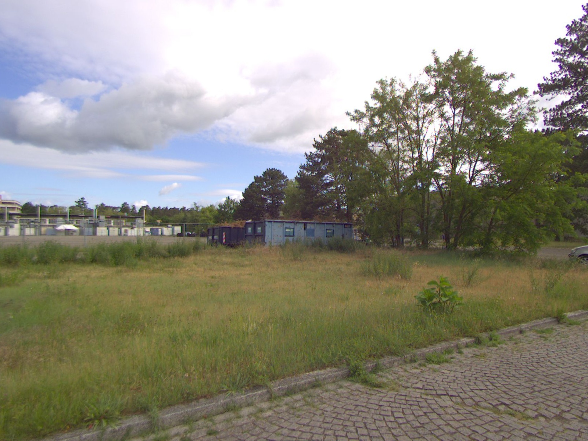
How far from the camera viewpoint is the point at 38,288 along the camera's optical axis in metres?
7.51

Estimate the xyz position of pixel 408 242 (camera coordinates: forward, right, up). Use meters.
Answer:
(18.37, 5.80, -1.07)

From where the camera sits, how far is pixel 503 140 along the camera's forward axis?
16.6 m

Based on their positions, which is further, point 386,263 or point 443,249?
point 443,249

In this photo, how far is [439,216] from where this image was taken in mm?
17685

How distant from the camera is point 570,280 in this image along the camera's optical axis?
9228 millimetres

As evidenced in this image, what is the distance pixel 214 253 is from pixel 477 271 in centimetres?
1043

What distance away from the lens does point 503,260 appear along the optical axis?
14372mm

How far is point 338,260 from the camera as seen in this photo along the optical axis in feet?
50.4

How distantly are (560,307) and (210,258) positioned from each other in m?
11.9

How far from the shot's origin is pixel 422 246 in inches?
721

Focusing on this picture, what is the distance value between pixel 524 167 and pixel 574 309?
9.26 metres

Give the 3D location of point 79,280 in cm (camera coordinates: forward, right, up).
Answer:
(888, -526, -141)

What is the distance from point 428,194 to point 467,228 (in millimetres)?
4896

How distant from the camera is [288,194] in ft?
247

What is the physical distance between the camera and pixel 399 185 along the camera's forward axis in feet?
67.6

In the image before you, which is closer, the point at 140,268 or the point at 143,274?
the point at 143,274

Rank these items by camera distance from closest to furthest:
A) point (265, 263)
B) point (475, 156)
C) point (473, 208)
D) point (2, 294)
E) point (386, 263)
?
1. point (2, 294)
2. point (386, 263)
3. point (265, 263)
4. point (473, 208)
5. point (475, 156)

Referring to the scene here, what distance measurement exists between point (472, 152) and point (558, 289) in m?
10.1

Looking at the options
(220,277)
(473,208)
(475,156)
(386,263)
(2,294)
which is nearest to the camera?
(2,294)

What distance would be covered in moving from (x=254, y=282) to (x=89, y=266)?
21.5 feet

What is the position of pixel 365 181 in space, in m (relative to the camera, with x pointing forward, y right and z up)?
(18.42, 3.64, 1.89)
